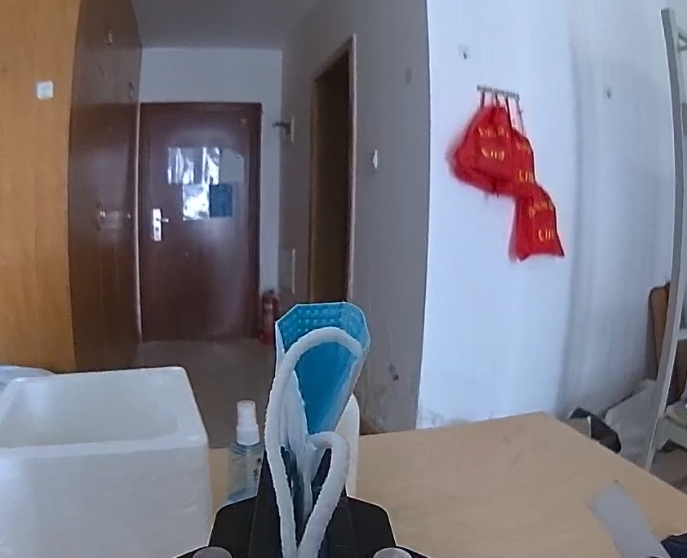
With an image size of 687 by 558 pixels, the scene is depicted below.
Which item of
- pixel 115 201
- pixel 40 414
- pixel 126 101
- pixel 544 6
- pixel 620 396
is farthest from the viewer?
pixel 126 101

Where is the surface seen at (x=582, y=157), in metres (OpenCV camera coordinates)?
(1.067, -0.555, 2.016)

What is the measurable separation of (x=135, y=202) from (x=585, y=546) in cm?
404.9

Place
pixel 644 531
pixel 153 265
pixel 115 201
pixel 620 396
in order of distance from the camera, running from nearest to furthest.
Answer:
1. pixel 644 531
2. pixel 620 396
3. pixel 115 201
4. pixel 153 265

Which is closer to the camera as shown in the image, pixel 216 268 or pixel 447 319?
pixel 447 319

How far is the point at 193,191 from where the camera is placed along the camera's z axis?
157.92 inches

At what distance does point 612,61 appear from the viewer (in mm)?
2041

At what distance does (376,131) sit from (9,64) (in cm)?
156.7

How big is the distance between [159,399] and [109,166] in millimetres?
2346

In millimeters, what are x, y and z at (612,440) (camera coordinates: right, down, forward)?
(1095, 613, 1735)

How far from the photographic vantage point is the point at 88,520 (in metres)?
0.275

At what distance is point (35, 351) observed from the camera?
1.514m

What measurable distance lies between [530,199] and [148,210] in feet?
10.217

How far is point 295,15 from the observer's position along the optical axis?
10.774 feet

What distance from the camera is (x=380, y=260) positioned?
2229 mm

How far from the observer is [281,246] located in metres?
4.117

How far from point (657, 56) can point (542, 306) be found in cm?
161.3

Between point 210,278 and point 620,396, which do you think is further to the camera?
point 210,278

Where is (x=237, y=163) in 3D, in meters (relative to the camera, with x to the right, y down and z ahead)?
(-0.874, -0.986, 4.106)

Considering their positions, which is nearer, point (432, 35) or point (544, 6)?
point (432, 35)

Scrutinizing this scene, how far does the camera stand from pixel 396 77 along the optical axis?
6.604ft

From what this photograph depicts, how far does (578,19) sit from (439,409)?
6.197ft
